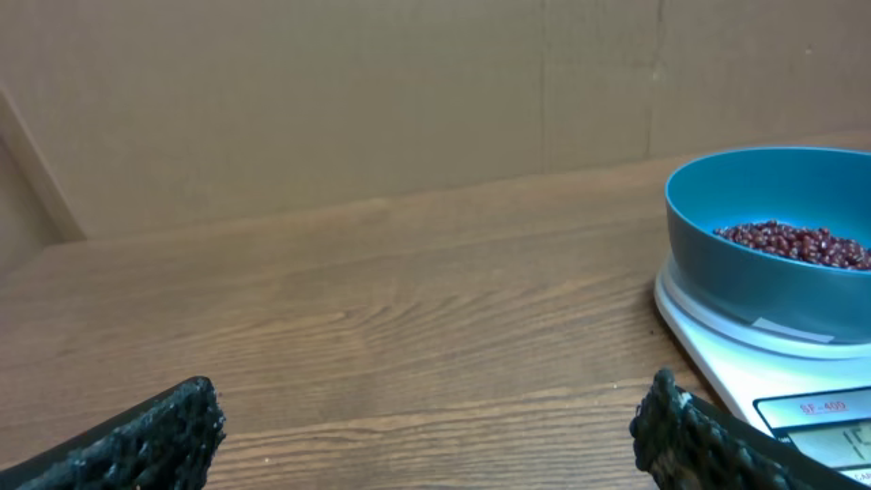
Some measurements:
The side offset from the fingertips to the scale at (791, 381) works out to 205 millimetres to the right.
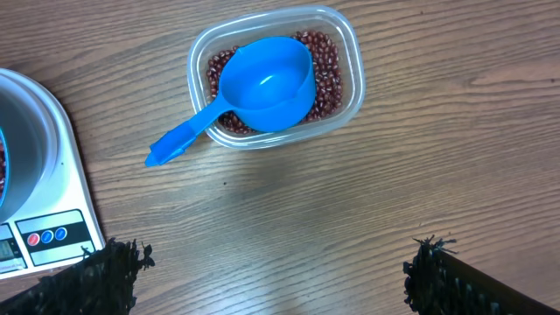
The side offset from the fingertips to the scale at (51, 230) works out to 246 millimetres to the left.
